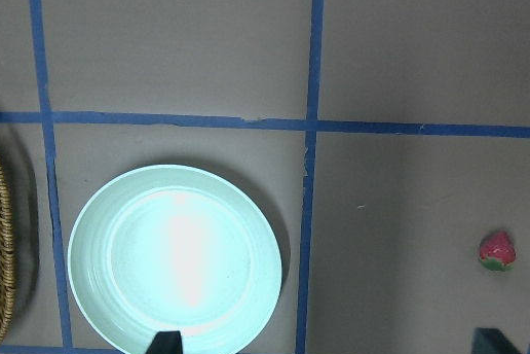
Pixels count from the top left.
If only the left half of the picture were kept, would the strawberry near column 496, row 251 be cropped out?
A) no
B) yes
B
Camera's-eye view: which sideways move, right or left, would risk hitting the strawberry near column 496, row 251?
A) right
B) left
A
